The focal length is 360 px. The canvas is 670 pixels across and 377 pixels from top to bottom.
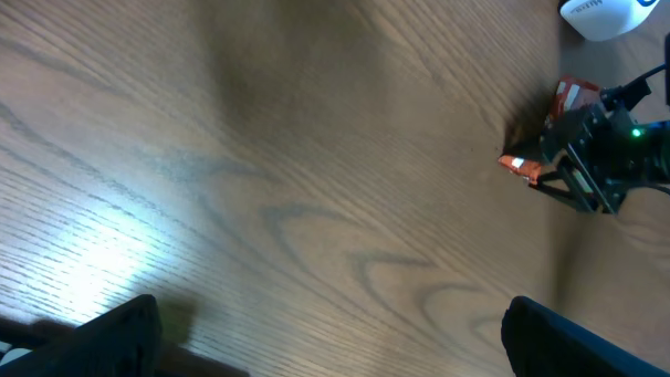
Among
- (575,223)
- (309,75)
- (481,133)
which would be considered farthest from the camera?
(575,223)

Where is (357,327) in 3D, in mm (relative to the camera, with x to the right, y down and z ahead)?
(25, 157, 404)

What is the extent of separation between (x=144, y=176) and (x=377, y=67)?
0.249 metres

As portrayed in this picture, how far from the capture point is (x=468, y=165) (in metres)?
0.437

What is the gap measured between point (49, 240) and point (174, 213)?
9.6cm

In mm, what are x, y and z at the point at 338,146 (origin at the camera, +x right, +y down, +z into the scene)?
(4, -43, 370)

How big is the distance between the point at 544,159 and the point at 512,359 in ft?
1.164

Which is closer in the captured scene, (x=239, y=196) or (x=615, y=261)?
(x=239, y=196)

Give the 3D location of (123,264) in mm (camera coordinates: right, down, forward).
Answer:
(-184, 66, 307)

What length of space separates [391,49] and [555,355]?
357 millimetres

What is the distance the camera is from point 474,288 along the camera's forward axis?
0.465 meters

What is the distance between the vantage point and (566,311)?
54.2 centimetres

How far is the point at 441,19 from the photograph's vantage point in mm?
400

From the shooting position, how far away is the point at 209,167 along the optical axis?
32.5 cm

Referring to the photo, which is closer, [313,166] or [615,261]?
[313,166]

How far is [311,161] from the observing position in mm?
361

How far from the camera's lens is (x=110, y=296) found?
306mm

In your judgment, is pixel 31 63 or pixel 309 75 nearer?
pixel 31 63

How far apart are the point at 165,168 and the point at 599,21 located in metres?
0.533

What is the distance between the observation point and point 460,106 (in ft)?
1.386

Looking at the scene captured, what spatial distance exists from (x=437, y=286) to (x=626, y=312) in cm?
40.5

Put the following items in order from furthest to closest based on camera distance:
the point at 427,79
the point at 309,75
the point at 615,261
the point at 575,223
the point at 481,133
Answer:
the point at 615,261 → the point at 575,223 → the point at 481,133 → the point at 427,79 → the point at 309,75

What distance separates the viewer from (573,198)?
0.387m
